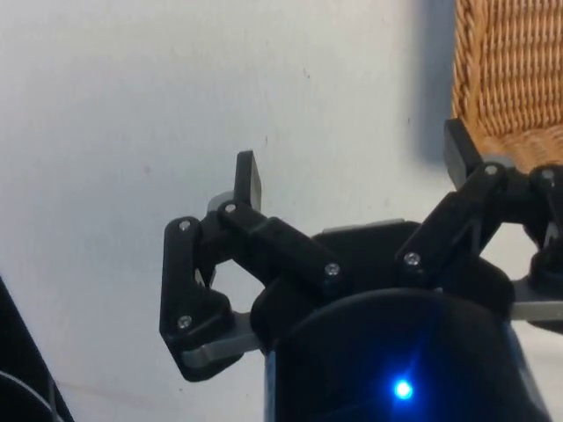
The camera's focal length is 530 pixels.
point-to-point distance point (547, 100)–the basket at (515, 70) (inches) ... 1.7
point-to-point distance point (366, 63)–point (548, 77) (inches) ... 5.7
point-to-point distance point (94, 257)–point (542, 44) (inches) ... 17.9
